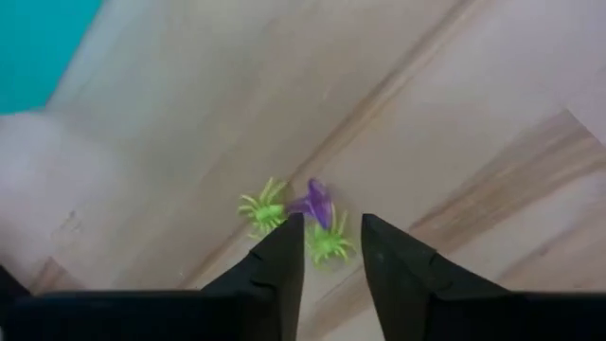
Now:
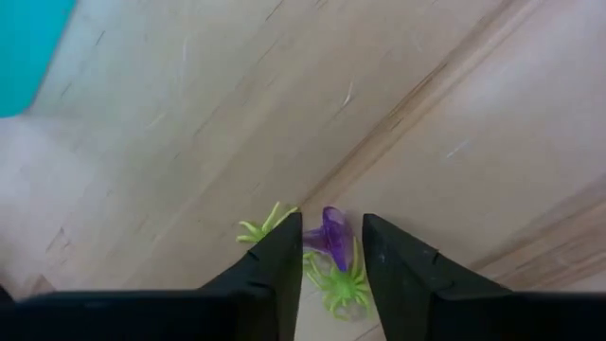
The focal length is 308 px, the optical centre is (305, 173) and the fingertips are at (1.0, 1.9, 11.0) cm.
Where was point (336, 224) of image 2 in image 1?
[319, 194]
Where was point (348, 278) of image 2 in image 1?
[329, 235]
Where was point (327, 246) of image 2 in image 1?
[311, 210]
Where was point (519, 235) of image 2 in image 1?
[452, 195]
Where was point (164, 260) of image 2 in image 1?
[171, 236]
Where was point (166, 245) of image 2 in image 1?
[173, 222]
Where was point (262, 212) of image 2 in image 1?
[258, 185]
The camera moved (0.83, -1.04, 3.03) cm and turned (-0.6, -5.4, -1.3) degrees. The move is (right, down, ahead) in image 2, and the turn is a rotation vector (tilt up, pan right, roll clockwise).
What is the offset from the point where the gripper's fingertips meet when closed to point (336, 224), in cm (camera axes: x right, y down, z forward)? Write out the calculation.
In image 1: (319, 194)
Lens distortion: small
With the camera's turn undone = (319, 194) rotated by (0.6, 5.4, 1.3) degrees = (348, 192)
Parallax in y = 192 - 224 = -32 px
Pixels from centre = 192 - 173 = 19 px
Depth = (focal length * move down - pixels from centre * move ahead) / parallax = (308 * (-1.04) - 19 * 3.03) / (-32) = (-320.32 - 57.57) / (-32) = -377.89 / (-32) = 11.8 cm
Right of the camera = (x - centre x) * depth / focal length = (336 - 305) * 11.8 / 308 = 1.2 cm
Down from the camera = (y - centre y) * depth / focal length = (224 - 173) * 11.8 / 308 = 2.0 cm
Offset = (right, down, depth) - fingertips = (1.2, 2.0, 11.8) - (1.0, 1.9, 11.0) = (0.2, 0.1, 0.8) cm
Between the fingers? maybe
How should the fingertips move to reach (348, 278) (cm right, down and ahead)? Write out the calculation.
In image 1: (329, 235)
Lens distortion: small
With the camera's turn undone = (329, 235) rotated by (0.6, 5.4, 1.3) degrees = (357, 233)
Parallax in y = 233 - 278 = -45 px
Pixels from centre = 233 - 173 = 60 px
Depth = (focal length * move down - pixels from centre * move ahead) / parallax = (308 * (-1.04) - 60 * 3.03) / (-45) = (-320.32 - 181.8) / (-45) = -502.12 / (-45) = 11.2 cm
Right of the camera = (x - centre x) * depth / focal length = (348 - 305) * 11.2 / 308 = 1.6 cm
Down from the camera = (y - centre y) * depth / focal length = (278 - 173) * 11.2 / 308 = 3.8 cm
Offset = (right, down, depth) - fingertips = (1.6, 3.8, 11.2) - (1.0, 1.9, 11.0) = (0.6, 1.9, 0.2) cm
Between the fingers? no
